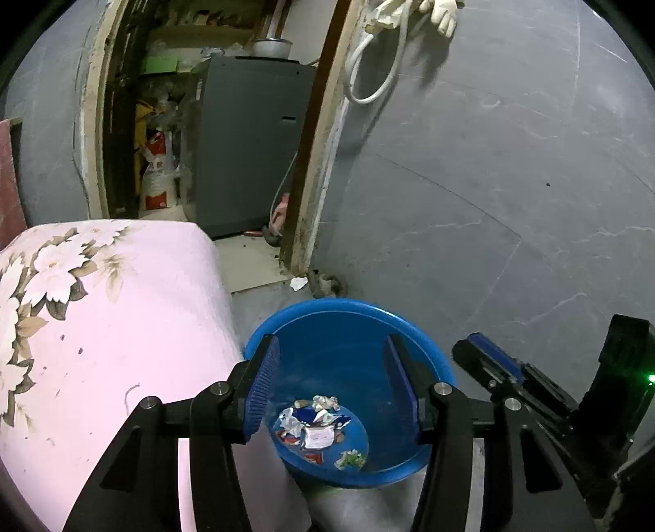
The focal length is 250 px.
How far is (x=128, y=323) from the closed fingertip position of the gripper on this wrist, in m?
0.157

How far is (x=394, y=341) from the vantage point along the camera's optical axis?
0.350 ft

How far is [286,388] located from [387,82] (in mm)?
817

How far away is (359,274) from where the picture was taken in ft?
3.006

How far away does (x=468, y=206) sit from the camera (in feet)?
1.741

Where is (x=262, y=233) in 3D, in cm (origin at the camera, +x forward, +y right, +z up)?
(123.6, -33.6, 21.3)

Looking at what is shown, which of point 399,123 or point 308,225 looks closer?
point 399,123

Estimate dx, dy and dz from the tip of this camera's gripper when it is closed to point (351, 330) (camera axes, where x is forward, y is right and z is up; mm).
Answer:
(258, 36, -50)

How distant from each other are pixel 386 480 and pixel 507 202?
569 mm

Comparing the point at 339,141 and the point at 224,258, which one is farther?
the point at 224,258

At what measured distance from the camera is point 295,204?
0.908 metres

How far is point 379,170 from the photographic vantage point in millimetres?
735

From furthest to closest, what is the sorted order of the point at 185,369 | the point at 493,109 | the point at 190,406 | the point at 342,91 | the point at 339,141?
the point at 339,141
the point at 342,91
the point at 493,109
the point at 185,369
the point at 190,406

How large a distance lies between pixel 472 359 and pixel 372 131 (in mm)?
781

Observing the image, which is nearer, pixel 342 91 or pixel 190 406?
pixel 190 406

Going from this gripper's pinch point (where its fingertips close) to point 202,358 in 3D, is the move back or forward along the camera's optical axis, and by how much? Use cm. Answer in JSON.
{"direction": "forward", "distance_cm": 2.4}

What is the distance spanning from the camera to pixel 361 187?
814mm

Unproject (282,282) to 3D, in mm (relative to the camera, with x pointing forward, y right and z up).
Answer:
(1004, -186, -26)

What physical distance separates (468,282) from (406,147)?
413mm

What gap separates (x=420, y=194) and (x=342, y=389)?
1.747ft

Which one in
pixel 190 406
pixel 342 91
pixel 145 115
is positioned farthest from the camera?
pixel 145 115

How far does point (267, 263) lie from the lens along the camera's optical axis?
3.537 feet

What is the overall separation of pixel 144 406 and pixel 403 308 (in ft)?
2.547

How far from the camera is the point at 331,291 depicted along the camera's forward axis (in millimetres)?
990

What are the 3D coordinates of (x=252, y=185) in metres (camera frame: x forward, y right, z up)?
(1.050, -0.343, 0.405)

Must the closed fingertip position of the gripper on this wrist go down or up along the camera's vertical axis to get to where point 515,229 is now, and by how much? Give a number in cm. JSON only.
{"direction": "up", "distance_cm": 13.9}

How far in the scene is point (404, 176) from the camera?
26.19 inches
